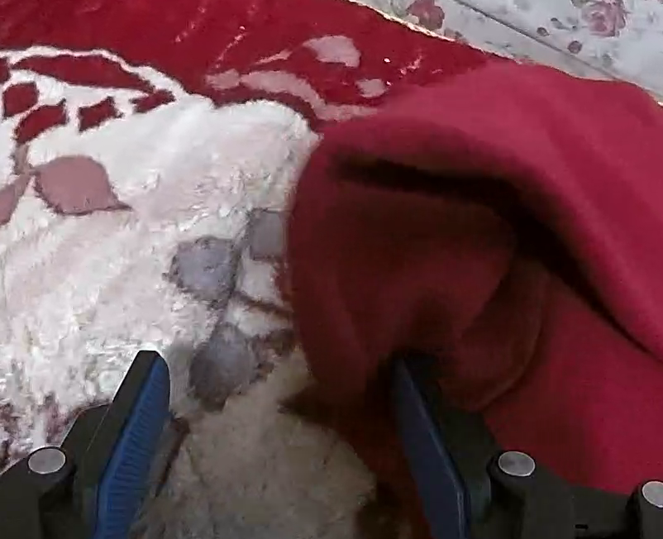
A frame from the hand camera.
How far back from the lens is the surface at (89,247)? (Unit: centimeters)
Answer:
16.4 cm.
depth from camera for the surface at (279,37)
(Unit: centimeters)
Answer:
25.2 cm.
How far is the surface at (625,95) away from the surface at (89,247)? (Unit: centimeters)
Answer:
24.1 cm.
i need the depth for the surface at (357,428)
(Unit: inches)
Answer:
5.1 in.
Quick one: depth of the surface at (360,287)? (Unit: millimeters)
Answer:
115 mm.
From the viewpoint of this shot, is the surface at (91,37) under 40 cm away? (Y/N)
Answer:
Y.
